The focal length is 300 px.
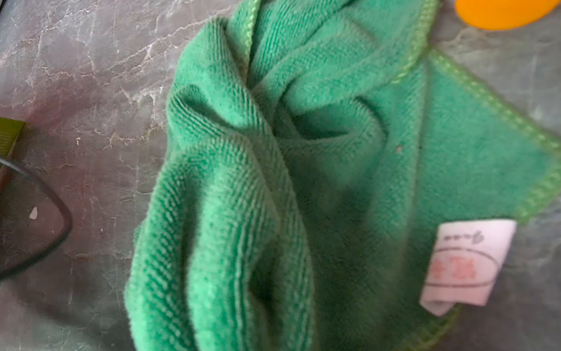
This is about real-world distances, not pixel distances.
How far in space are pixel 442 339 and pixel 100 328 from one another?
162mm

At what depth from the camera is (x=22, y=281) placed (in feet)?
0.594

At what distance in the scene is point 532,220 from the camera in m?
0.102

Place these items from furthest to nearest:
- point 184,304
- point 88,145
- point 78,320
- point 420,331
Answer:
point 88,145, point 78,320, point 420,331, point 184,304

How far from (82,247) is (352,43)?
0.593 ft

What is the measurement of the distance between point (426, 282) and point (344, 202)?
0.116 feet

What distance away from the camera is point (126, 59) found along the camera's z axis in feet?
0.625

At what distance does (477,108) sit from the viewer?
0.112 m

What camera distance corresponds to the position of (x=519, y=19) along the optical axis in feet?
0.364

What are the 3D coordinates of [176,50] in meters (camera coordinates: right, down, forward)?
(-0.064, -0.070, 0.175)

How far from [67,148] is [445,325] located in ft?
0.763

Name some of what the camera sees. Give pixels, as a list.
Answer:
- green cloth (285, 198)

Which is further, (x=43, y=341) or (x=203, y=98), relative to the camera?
(x=43, y=341)

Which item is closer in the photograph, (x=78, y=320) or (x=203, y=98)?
(x=203, y=98)

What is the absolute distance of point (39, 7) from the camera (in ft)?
0.823

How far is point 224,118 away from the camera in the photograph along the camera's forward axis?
0.343 ft

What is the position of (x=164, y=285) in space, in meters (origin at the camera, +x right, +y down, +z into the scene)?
(-0.028, 0.024, 0.067)

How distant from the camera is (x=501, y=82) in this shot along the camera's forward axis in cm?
11.4
